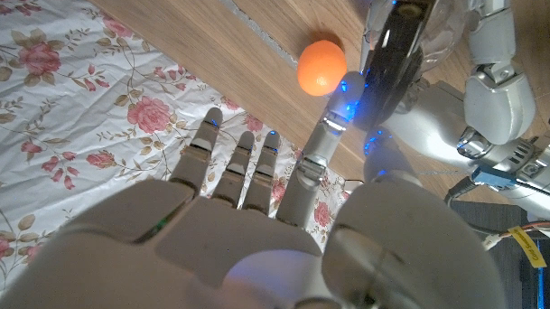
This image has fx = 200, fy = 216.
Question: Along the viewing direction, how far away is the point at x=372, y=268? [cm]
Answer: Maybe 5.0 centimetres.

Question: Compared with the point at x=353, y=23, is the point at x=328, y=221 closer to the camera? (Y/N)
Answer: N

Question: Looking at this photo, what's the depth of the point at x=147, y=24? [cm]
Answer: That's 42.8 centimetres.

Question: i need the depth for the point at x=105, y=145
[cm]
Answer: It's 42.3 centimetres away.

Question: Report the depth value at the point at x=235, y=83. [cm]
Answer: 50.2 centimetres.

